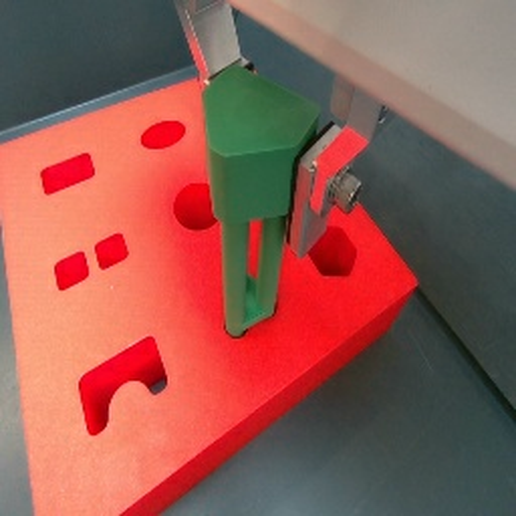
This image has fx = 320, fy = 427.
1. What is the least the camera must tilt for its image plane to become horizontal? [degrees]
36
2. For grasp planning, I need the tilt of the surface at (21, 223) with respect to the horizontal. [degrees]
1
